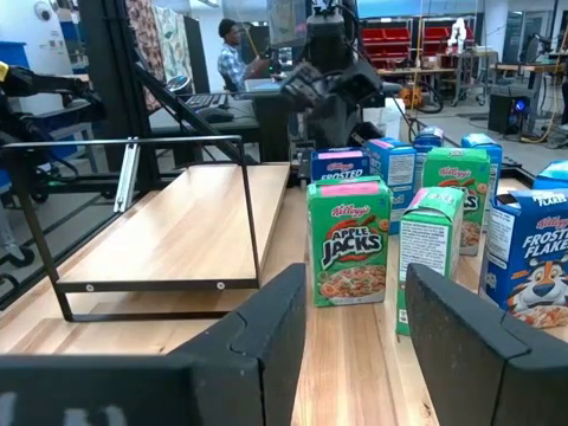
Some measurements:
Of the two sideways gaps around the green box near (457, 167), is the gap to the left border the smaller one?

no

If the blue cereal box near (542, 228) were knocked straight sideways toward the farther of the photo's left and right edges, which edge would it head for, right or left?

left

